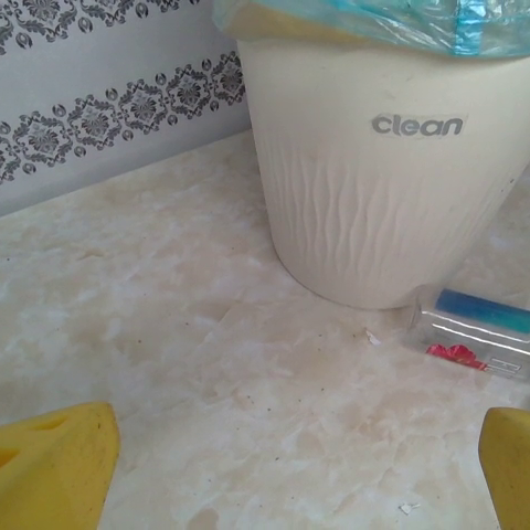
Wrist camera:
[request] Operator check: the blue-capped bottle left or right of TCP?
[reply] Right
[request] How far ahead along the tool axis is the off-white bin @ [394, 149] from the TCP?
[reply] Approx. 19.2 cm
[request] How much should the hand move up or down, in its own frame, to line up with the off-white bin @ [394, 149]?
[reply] Up by 2.3 cm
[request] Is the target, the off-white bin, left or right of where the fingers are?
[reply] Right
